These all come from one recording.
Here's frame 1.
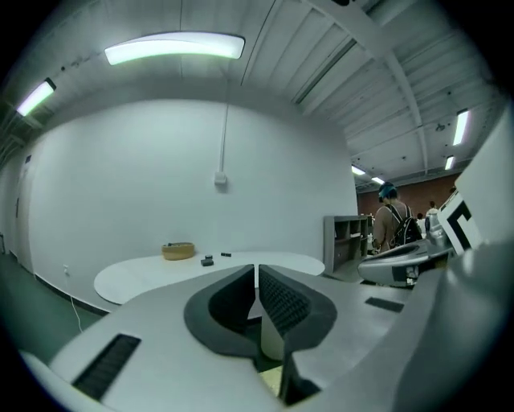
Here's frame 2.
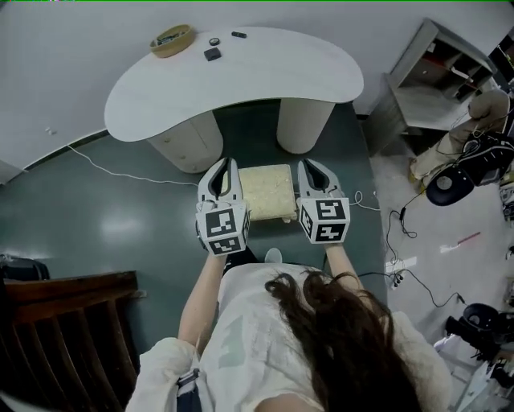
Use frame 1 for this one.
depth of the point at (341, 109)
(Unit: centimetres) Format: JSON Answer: {"value_cm": 140}
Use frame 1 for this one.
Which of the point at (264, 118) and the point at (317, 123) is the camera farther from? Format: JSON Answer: {"value": "point at (317, 123)"}
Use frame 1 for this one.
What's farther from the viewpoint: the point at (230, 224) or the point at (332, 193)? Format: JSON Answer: {"value": "point at (332, 193)"}
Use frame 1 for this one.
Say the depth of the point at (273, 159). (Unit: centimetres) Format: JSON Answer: {"value_cm": 103}
